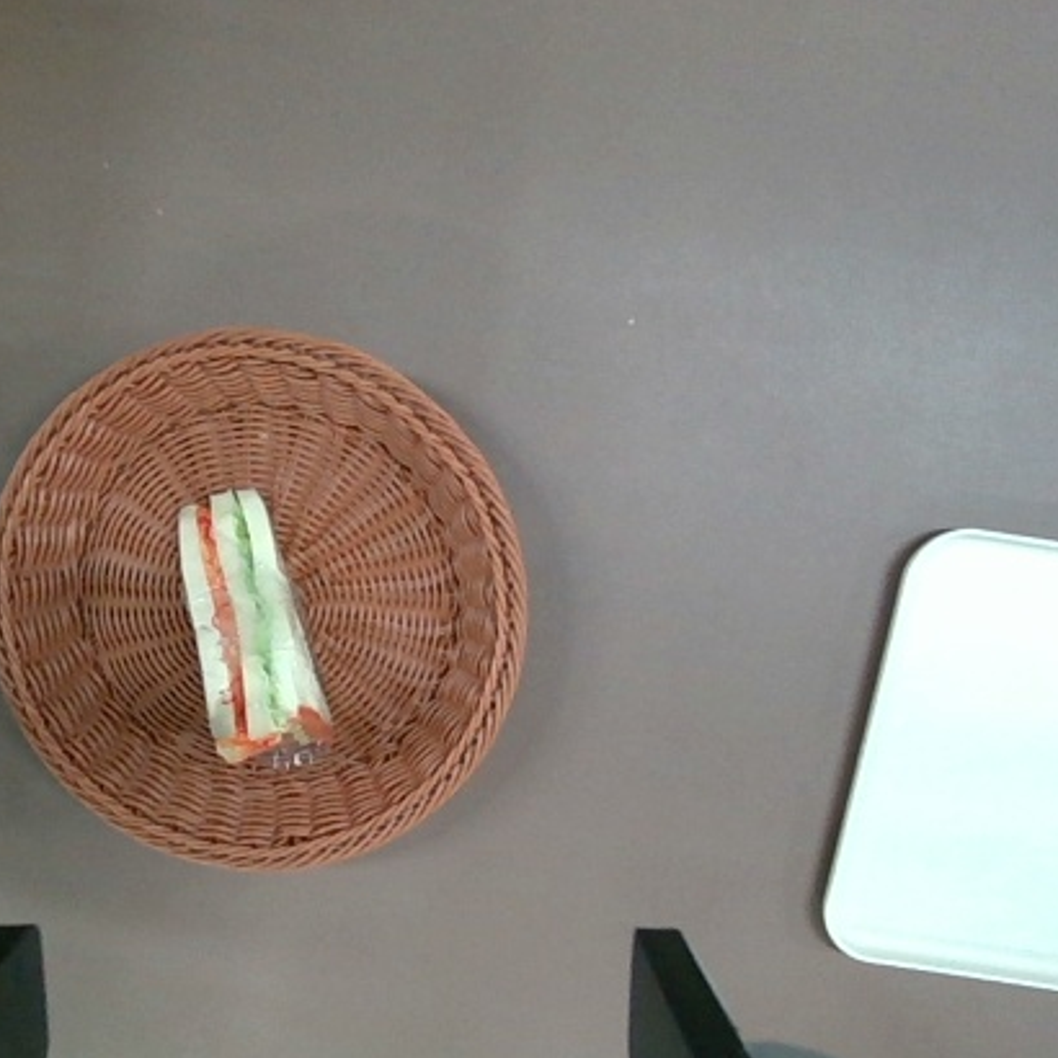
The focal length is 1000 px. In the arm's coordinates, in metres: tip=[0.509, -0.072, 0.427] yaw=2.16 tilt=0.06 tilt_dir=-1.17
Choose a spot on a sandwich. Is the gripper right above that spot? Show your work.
Sandwich: at (267, 705)
Where the gripper would land: (435, 602)
Offset right in the image ≈ -0.079 m
Offset up in the image ≈ -0.037 m
Image right, in the arm's axes = (cos(yaw), sin(yaw)) = (cos(2.16), sin(2.16)) = (-0.556, 0.831)
Image up, in the arm's axes = (-sin(yaw), cos(yaw)) = (-0.831, -0.556)
Move = offset right × image right + offset up × image up = -0.079 × (-0.556, 0.831) + (-0.037) × (-0.831, -0.556) = (0.075, -0.045) m
New position = tip + move = (0.509, -0.072) + (0.075, -0.045) = (0.584, -0.117) m
Distance to move = √(0.075² + (-0.045)²) = 0.087 m
Lined up (within 0.02 m)? 0.087 ≥ 0.02, so no
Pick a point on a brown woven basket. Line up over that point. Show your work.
Brown woven basket: at (388, 504)
Where the gripper would land: (435, 602)
Offset right in the image ≈ -0.026 m
Offset up in the image ≈ 0.055 m
Image right, in the arm's axes = (cos(yaw), sin(yaw)) = (cos(2.16), sin(2.16)) = (-0.556, 0.831)
Image up, in the arm's axes = (-sin(yaw), cos(yaw)) = (-0.831, -0.556)
Move = offset right × image right + offset up × image up = -0.026 × (-0.556, 0.831) + 0.055 × (-0.831, -0.556) = (-0.031, -0.052) m
New position = tip + move = (0.509, -0.072) + (-0.031, -0.052) = (0.478, -0.124) m
Distance to move = √((-0.031)² + (-0.052)²) = 0.061 m
Lined up already (within 0.02 m)? 0.061 ≥ 0.02, so no
